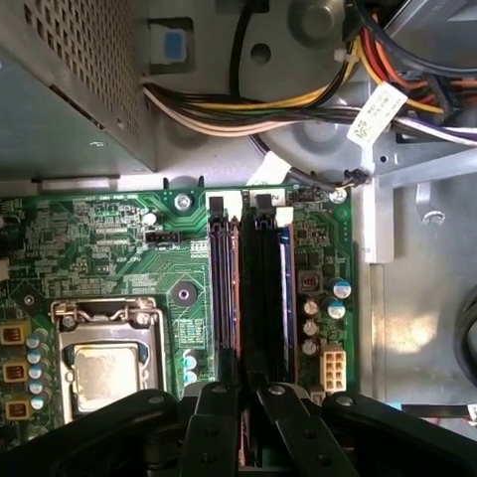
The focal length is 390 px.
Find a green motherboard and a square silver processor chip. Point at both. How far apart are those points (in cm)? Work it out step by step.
Green motherboard: at (40, 308), depth ≈ 18.8 cm
Square silver processor chip: at (105, 368), depth ≈ 18.4 cm
Gap across the image ≈ 4.3 cm
Depth gap = 18.8 - 18.4 = 0.4 cm
Total distance = sqrt(gap across the image^2 + depth gap^2) = sqrt(4.3^2 + 0.4^2) = 4.3 cm
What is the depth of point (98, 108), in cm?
9.9
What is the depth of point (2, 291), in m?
0.188
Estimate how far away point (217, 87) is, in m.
0.189
